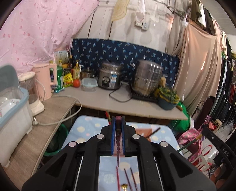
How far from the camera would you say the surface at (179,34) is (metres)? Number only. 0.799
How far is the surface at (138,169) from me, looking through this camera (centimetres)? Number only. 29.9
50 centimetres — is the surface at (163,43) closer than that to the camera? No
